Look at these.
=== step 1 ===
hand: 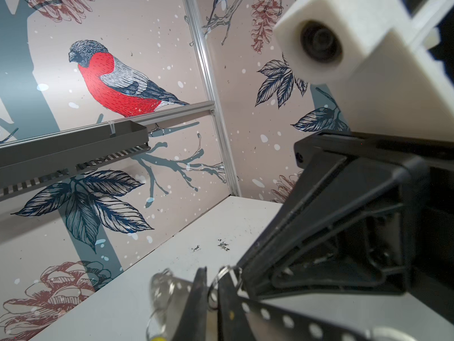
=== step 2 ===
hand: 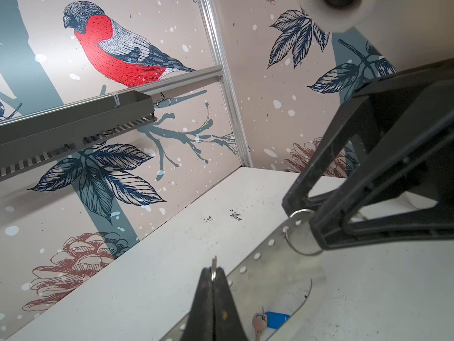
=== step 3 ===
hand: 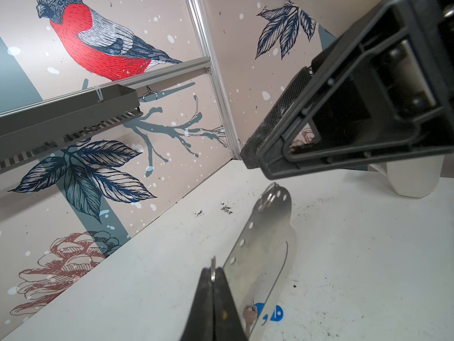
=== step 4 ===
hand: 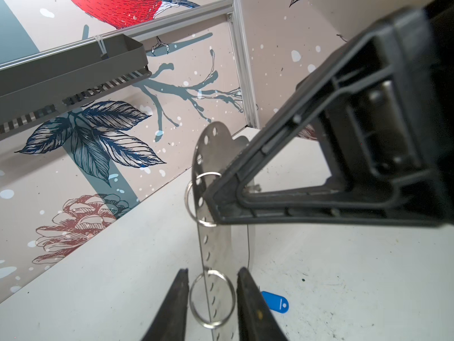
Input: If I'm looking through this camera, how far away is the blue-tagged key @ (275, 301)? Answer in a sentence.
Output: Measured from the camera, the blue-tagged key @ (275, 301) is 32.2 cm away.
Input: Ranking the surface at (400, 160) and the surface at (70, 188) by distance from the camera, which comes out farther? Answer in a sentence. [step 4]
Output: Of the two, the surface at (400, 160) and the surface at (70, 188), the farther is the surface at (70, 188).
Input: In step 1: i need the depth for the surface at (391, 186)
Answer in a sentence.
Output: Seen from the camera, the surface at (391, 186) lies at a depth of 8.2 cm.
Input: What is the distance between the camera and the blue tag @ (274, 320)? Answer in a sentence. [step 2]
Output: The z-distance from the camera to the blue tag @ (274, 320) is 32.0 cm.
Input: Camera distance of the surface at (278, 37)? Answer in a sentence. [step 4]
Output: From the lens, the surface at (278, 37) is about 61.2 cm away.
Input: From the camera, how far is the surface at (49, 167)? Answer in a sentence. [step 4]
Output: The estimated depth of the surface at (49, 167) from the camera is 46.2 cm.
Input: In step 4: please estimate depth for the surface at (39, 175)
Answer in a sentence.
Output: From the lens, the surface at (39, 175) is about 45.2 cm away.
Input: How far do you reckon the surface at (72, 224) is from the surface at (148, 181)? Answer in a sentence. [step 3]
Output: The estimated distance from the surface at (148, 181) to the surface at (72, 224) is 24.9 cm.
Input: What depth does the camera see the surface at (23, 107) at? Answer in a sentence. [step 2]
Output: Along the camera's viewing axis, the surface at (23, 107) is 43.2 cm out.
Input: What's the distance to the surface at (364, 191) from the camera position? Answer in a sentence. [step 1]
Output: The surface at (364, 191) lies at roughly 8.5 cm from the camera.
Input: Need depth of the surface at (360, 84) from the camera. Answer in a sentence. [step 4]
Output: The camera is separated from the surface at (360, 84) by 6.6 cm.
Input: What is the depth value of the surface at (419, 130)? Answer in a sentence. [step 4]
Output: The camera sees the surface at (419, 130) at a depth of 6.5 cm.
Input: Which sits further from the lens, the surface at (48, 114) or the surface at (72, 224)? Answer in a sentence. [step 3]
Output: Comparing how far the surface at (72, 224) and the surface at (48, 114) are from the camera, the farther is the surface at (72, 224).
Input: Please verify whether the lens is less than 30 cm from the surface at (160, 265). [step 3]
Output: no
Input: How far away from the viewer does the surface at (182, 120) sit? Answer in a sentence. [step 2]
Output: From the lens, the surface at (182, 120) is about 73.5 cm away.
